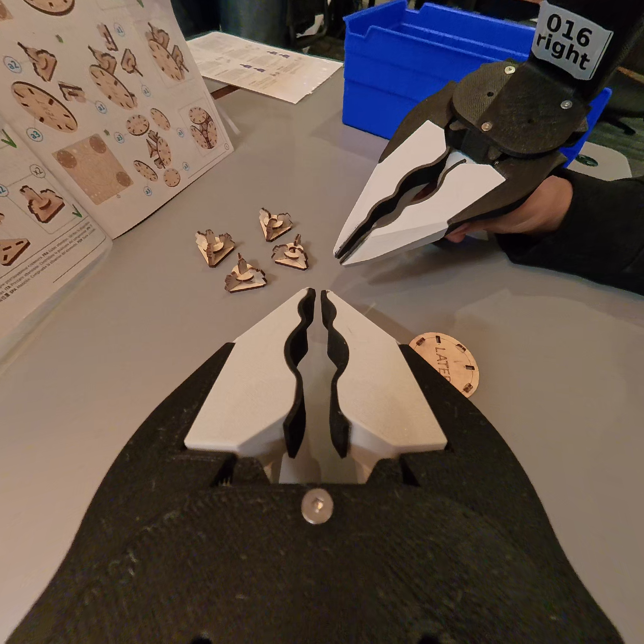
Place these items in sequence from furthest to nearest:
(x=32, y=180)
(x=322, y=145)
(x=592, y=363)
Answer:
(x=322, y=145)
(x=592, y=363)
(x=32, y=180)

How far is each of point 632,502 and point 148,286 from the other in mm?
348

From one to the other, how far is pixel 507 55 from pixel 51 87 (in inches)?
21.49

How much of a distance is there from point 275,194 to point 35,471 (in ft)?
0.911

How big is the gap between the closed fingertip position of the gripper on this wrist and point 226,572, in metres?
0.123

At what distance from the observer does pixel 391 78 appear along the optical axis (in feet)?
1.049

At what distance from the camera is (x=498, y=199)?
0.498ft

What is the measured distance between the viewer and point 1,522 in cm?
12.8

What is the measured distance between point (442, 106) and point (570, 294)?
203mm

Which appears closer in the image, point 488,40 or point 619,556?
point 619,556

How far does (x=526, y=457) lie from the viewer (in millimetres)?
168

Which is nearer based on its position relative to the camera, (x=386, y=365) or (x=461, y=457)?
(x=461, y=457)

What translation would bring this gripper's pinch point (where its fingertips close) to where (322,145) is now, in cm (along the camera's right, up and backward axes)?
(0.1, 21.5, -19.9)

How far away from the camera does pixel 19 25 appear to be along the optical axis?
164 mm

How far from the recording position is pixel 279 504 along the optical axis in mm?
50

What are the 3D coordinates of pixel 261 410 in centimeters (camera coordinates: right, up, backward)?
(-1.6, -2.4, -7.3)

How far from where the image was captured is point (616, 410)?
190 mm

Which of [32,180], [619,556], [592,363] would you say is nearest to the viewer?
[619,556]

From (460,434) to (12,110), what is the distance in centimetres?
29.4

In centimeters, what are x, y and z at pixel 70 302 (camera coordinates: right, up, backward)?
(-18.2, 1.4, -19.5)

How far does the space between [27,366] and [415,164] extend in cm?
27.1

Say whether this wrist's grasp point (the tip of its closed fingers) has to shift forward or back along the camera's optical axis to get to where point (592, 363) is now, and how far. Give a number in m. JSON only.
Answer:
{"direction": "forward", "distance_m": 0.057}

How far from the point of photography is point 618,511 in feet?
0.512

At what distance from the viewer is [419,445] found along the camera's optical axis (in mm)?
65

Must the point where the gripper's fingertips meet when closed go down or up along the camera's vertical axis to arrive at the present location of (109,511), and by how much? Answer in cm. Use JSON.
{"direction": "down", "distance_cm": 5.1}

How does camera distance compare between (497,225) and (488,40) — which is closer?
(497,225)

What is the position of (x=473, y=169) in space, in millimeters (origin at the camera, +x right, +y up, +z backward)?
(88, 89, -158)
